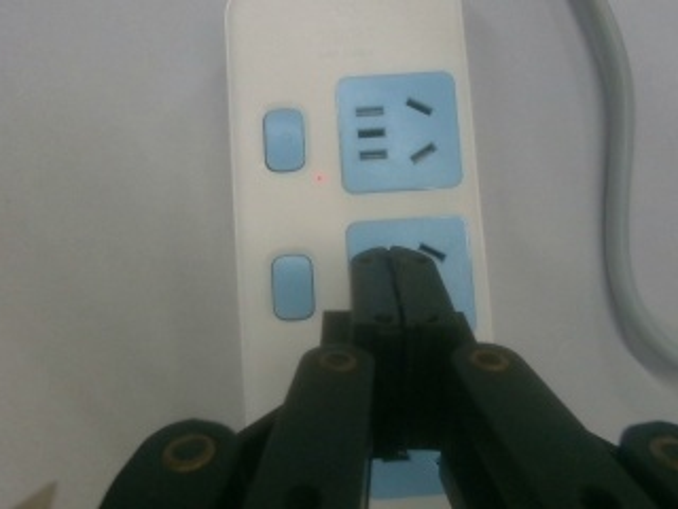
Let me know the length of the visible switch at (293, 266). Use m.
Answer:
0.018
